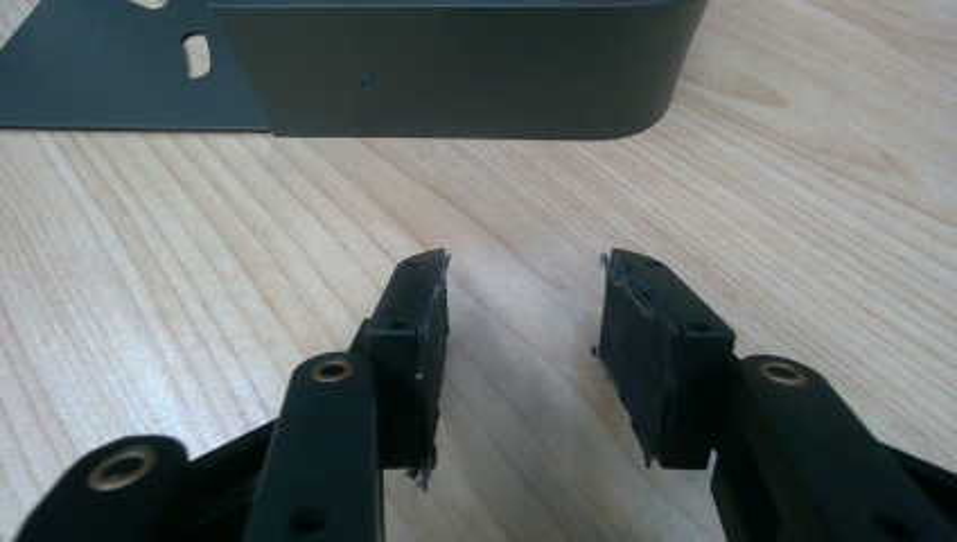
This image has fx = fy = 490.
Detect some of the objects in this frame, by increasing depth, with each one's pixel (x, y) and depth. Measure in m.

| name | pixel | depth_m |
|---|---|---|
| black metal bracket | [793, 461] | 0.060 |
| black metal bracket | [366, 409] | 0.070 |
| black metal bracket | [389, 68] | 0.123 |

